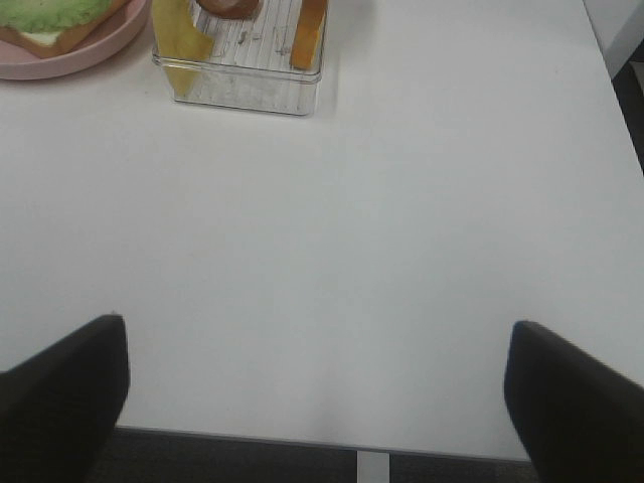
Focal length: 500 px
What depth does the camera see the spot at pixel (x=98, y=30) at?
I'd estimate 0.453 metres.
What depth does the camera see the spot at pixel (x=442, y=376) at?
I'd estimate 0.325 metres.
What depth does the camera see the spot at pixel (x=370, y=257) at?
I'd estimate 0.365 metres.
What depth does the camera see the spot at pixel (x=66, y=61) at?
I'd estimate 0.409 metres.
